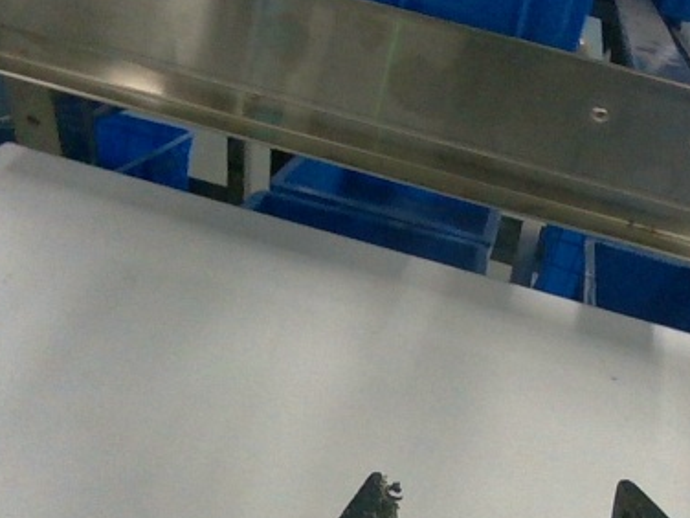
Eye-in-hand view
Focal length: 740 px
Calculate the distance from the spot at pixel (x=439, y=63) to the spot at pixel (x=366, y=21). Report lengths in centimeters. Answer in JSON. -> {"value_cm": 4.7}
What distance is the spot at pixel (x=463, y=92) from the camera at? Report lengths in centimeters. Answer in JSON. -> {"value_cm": 43.1}
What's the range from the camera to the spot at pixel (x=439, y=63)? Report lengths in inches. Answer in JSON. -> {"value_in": 16.8}
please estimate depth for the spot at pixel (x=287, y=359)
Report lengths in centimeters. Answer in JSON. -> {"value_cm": 44.9}
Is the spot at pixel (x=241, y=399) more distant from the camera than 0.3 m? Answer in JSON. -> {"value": true}
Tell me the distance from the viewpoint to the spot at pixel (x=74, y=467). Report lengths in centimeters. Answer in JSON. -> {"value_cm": 37.7}
